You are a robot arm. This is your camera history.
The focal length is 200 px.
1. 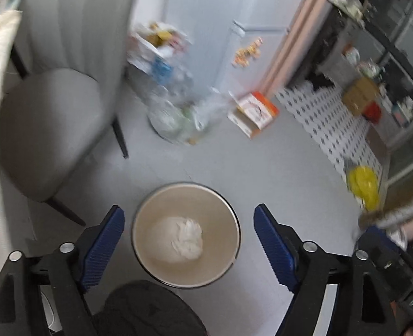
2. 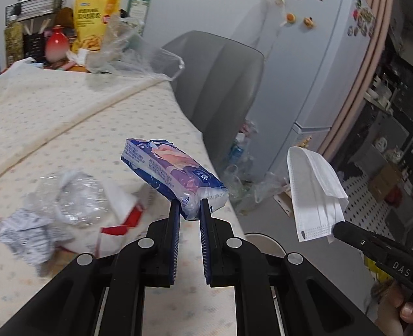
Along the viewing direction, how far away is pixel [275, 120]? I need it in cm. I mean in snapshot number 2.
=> Approximately 110 cm.
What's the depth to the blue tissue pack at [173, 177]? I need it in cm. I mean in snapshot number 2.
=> Its depth is about 12 cm.
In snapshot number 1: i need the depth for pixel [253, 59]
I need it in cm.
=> It's about 86 cm away.
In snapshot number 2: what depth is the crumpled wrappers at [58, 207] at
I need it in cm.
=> I'd estimate 17 cm.
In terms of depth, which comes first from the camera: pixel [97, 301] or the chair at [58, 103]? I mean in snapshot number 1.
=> That's the chair at [58, 103].
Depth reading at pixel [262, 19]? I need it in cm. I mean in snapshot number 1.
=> Close to 64 cm.
